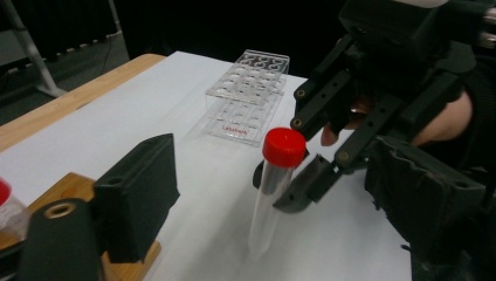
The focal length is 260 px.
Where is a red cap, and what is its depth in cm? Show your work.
Location: (284, 143)
Endpoints: (265, 142), (305, 152)
Size in the image = sqrt((305 - 265)**2 + (152 - 142)**2) = 41 px
Actual size ~ 2.0 cm
Depth = focal length * actual size / size in the image = 260 * 2.0 / 41 = 12.7 cm
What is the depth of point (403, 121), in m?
0.136
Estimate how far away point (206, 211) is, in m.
0.281
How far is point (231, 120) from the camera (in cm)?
37.8
